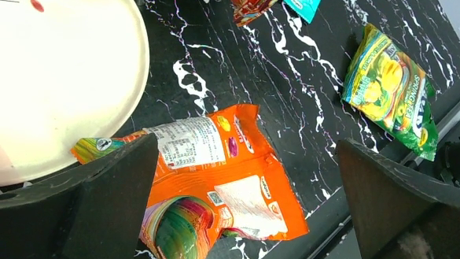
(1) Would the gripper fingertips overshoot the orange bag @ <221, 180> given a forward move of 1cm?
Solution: no
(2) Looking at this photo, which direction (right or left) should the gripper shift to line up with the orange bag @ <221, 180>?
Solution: left
